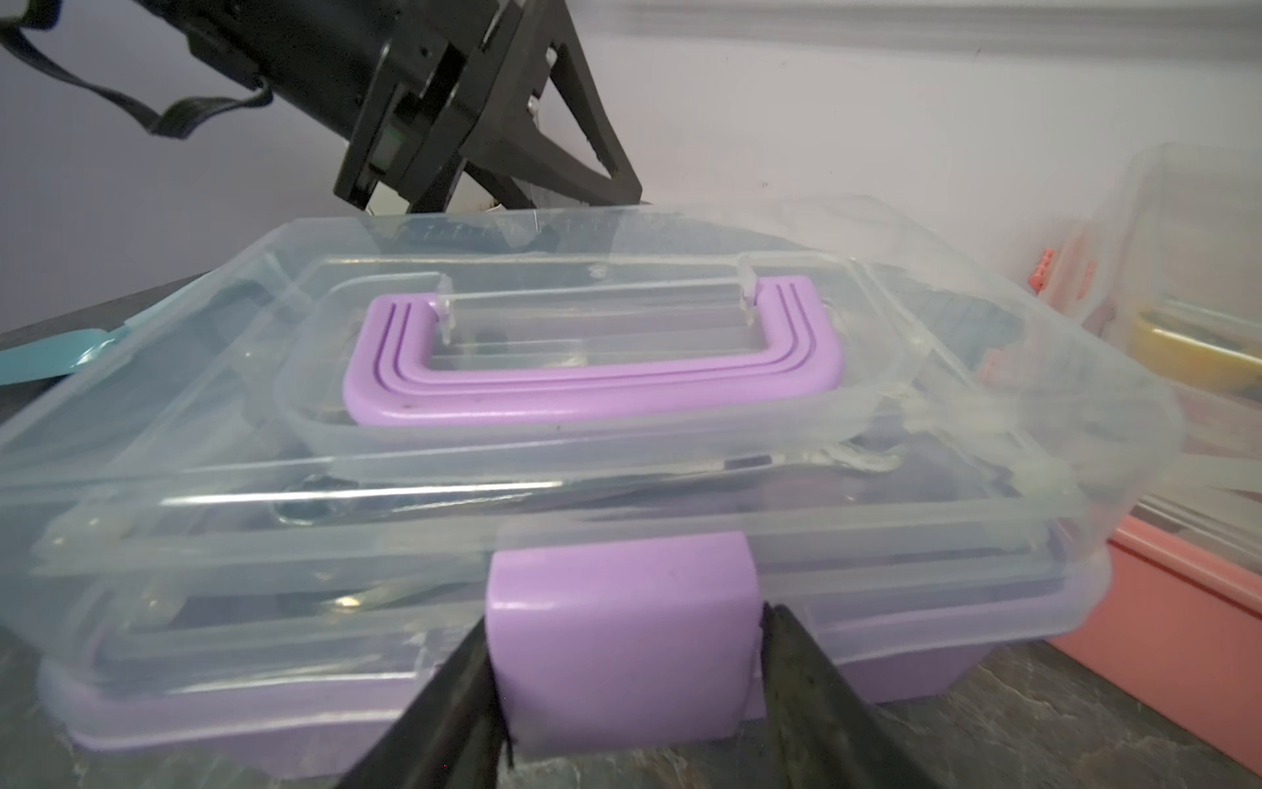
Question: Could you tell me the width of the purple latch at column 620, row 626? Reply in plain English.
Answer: The width across the purple latch at column 620, row 626 works out to 0.046 metres.

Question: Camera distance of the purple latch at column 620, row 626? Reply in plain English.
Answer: From the viewpoint of this photo, the purple latch at column 620, row 626 is 0.073 metres away.

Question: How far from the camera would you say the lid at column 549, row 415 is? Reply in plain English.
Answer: The lid at column 549, row 415 sits 0.097 metres from the camera.

